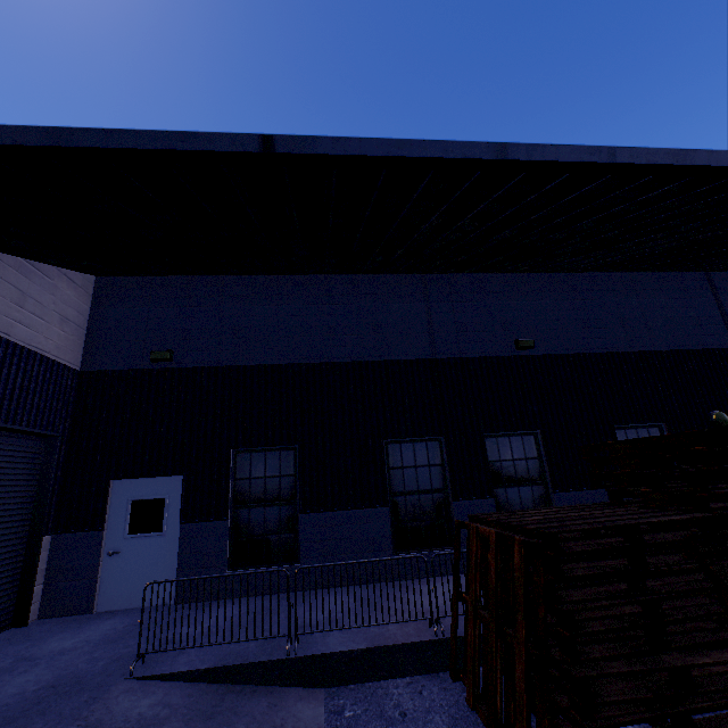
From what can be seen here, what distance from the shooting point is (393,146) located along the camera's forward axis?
345 cm

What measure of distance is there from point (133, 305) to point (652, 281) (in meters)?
14.6

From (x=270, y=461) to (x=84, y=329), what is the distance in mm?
5490

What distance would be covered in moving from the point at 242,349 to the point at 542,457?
790cm

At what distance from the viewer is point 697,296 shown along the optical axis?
1094 centimetres

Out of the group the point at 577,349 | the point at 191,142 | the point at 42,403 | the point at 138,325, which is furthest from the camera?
the point at 577,349

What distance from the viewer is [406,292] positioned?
9984 mm

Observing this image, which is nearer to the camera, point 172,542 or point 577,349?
point 172,542

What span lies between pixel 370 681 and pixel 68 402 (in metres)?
8.15

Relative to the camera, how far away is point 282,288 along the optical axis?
9.66m

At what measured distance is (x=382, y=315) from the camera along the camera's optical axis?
9703 mm

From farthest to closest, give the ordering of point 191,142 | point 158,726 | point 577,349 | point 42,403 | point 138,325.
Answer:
1. point 577,349
2. point 138,325
3. point 42,403
4. point 158,726
5. point 191,142

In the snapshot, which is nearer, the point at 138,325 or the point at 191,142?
the point at 191,142

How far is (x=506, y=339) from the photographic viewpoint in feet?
32.3

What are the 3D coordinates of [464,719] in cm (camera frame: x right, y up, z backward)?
(108, -382, -391)

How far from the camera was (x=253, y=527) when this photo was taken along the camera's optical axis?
26.2 feet

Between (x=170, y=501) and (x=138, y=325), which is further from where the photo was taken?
(x=138, y=325)

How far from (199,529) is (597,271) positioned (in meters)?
12.4

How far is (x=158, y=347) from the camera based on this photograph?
8852mm

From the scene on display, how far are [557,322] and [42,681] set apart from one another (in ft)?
39.9

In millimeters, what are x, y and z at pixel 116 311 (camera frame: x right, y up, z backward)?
(-6133, 1311, -9023)

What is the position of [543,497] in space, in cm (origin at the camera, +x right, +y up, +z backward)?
(434, -324, -881)

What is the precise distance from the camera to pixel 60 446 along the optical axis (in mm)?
7809
